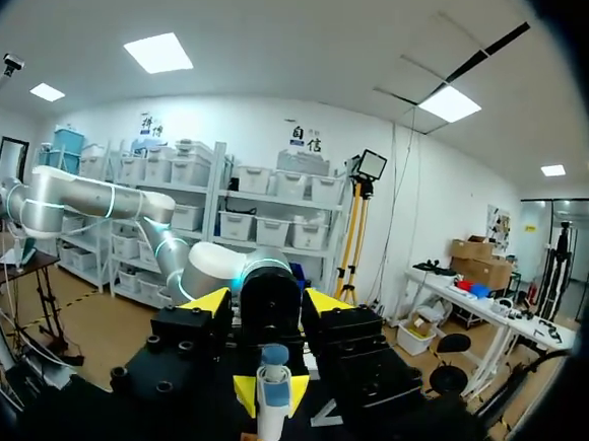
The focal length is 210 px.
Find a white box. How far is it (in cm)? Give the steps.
Position in the image: (236, 224)
Endpoints: (221, 224), (250, 228)
Apparent size = √((250 - 221)² + (228 - 224)²) = 29 px
Real size ≈ 25.4 cm
Distance from the camera = focal length × real size / apparent size = 210 × 25.4 / 29 = 183.9 cm
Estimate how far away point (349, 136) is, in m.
2.347
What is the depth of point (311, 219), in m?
1.686
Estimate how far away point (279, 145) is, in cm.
236.0
